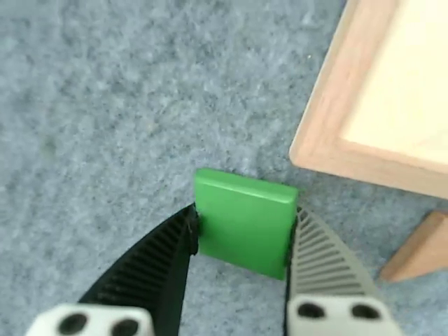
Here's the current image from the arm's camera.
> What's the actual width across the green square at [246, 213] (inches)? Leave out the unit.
1.3
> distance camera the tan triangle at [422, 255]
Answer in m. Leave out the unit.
0.123
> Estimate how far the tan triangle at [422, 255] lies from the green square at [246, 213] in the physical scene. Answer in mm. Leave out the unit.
73
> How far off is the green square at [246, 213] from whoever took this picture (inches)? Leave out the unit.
4.3
